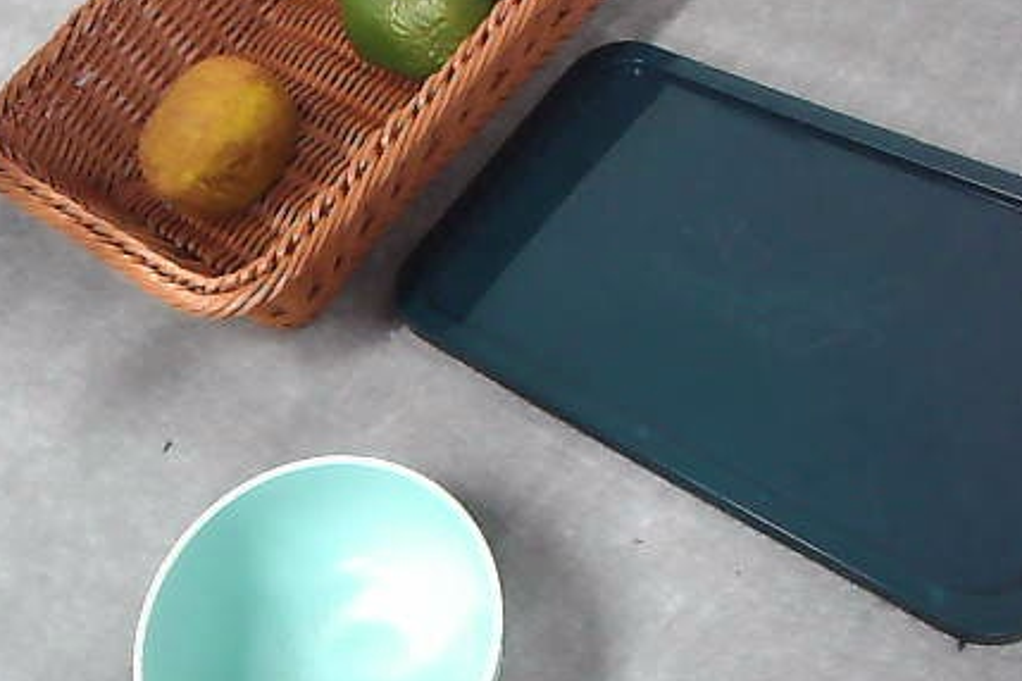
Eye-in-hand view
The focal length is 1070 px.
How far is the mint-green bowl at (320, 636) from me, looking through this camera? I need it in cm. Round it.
around 39 centimetres

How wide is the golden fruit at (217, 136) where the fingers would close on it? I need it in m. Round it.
around 0.06 metres

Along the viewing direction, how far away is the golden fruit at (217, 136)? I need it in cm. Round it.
around 45 centimetres

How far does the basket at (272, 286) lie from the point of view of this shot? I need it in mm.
around 390 millimetres

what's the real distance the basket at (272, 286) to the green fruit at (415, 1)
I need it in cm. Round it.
around 14 centimetres

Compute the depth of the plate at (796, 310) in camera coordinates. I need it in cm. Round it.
around 39 centimetres

